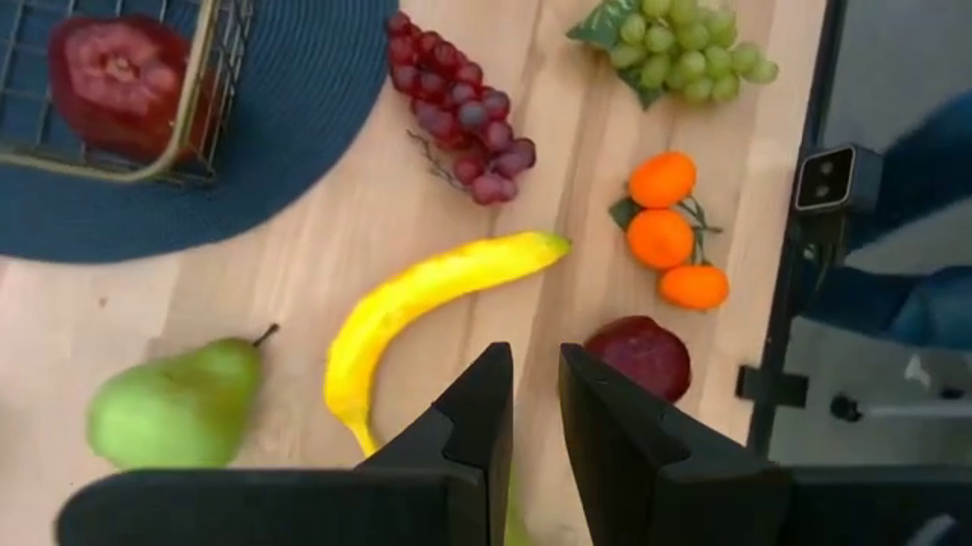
Looking through the camera, which side of the green pear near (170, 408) does the dark red apple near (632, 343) not sit on, left or right?
(a) left (b) right
-> a
After rotating the frame by 180°, which direction from the green pear, right or left, would you look to find the dark red apple?
(a) right (b) left
-> b
